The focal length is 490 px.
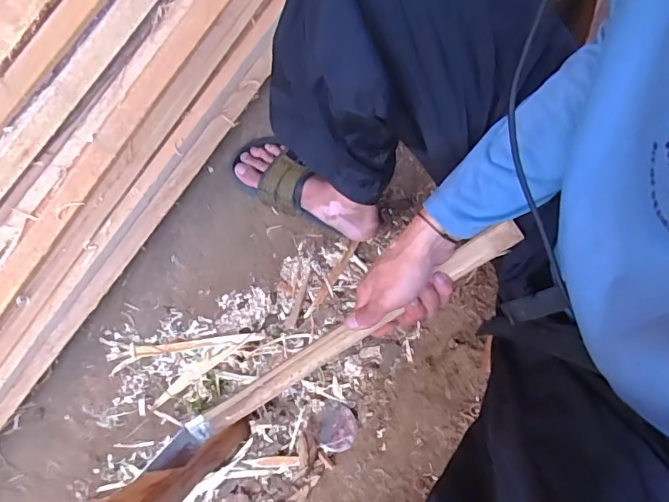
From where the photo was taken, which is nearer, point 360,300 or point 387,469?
point 360,300

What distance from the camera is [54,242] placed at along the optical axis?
605mm

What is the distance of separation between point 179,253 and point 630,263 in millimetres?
640

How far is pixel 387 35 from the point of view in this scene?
465mm

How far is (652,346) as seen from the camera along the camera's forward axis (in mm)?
293

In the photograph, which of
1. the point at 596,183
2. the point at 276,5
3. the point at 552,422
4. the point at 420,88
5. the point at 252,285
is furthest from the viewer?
the point at 252,285

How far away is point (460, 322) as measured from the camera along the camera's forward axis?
81.5cm

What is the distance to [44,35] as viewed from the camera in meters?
0.53

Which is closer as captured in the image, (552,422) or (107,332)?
(552,422)

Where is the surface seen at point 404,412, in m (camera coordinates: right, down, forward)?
(0.113, 0.261, 0.794)

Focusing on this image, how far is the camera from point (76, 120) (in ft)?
1.93

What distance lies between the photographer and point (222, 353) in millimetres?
834

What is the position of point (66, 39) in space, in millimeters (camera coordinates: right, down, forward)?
(-299, -235, 546)

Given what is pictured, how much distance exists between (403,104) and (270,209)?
0.36 meters

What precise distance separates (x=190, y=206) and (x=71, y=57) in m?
0.28

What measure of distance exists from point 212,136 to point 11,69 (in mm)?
246

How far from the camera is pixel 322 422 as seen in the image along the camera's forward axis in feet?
2.66

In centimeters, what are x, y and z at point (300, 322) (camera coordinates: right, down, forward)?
(-6.0, 12.4, 84.8)

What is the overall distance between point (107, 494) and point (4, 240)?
0.48 m

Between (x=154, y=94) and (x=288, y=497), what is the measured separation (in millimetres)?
629

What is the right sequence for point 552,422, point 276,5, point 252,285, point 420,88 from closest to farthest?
point 552,422, point 420,88, point 276,5, point 252,285

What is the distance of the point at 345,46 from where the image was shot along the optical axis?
0.43 meters
